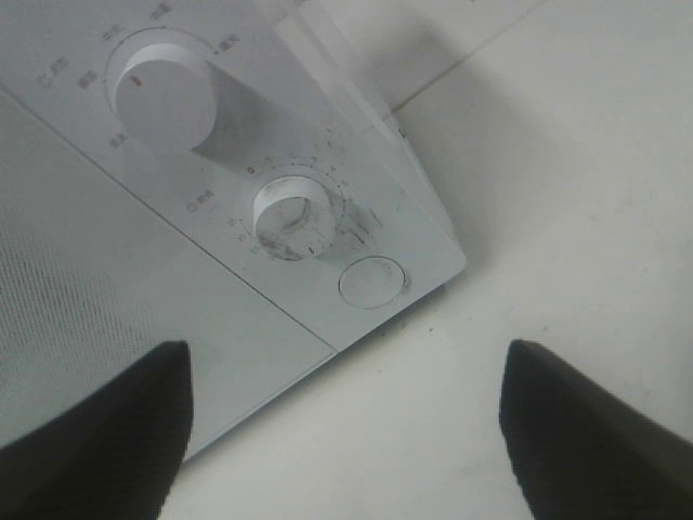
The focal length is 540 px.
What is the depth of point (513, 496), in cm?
22.0
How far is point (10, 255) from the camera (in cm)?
24.9
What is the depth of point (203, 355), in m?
0.301
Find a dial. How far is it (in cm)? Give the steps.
Pixel: (295, 226)
Opposite edges: (294, 177), (294, 260)
Size in the image = 260 − 177 = 83 px
Real size ≈ 3.8 cm
Depth = focal length × real size / size in the image = 540 × 3.8 / 83 = 24.7 cm
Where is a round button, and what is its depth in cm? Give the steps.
Pixel: (371, 282)
Opposite edges: (339, 282), (404, 282)
Size in the image = 404 − 339 = 65 px
Real size ≈ 3.5 cm
Depth = focal length × real size / size in the image = 540 × 3.5 / 65 = 29.1 cm
